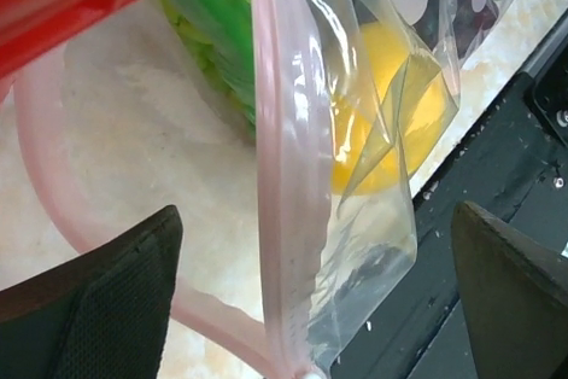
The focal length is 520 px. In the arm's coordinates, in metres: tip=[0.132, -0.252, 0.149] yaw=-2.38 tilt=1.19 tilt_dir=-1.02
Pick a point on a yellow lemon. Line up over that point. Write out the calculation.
Yellow lemon: pixel (422, 81)
Going straight down, the gripper lands at: (195, 246)
Offset right in the picture ≈ 0.056 m
Offset up in the picture ≈ 0.059 m
Picture right, in the arm's axes = (cos(yaw), sin(yaw)) = (cos(-2.38), sin(-2.38)) = (-0.724, -0.690)
Picture up, in the arm's axes = (-sin(yaw), cos(yaw)) = (0.690, -0.724)
Move = offset right · picture right + offset up · picture up = 0.056 · (-0.724, -0.690) + 0.059 · (0.690, -0.724) = (0.000, -0.081) m
Target = tip + move = (0.132, -0.252) + (0.000, -0.081) = (0.132, -0.333) m
Distance to move = √(0.000² + (-0.081)²) = 0.081 m
Lined up to begin with (within 0.02 m)? 0.081 ≥ 0.02, so no
